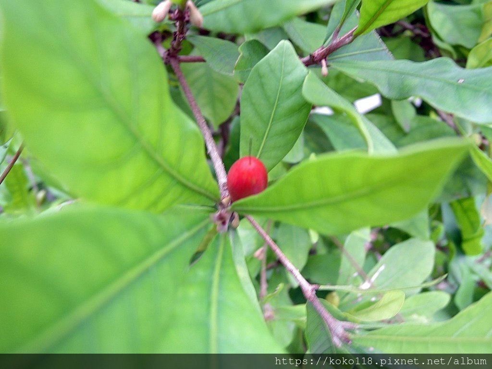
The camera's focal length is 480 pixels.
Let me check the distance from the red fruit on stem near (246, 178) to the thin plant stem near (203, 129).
5.0 centimeters.
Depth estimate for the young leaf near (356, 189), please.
15.1 centimeters.
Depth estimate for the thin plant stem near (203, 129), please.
23.2 centimeters.
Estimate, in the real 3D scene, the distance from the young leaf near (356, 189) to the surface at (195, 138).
6.0 centimeters.
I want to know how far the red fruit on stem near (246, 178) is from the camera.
19.3 centimeters.
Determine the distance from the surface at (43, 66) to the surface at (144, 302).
7.5 centimeters.
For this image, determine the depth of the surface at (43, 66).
13.6 centimeters.
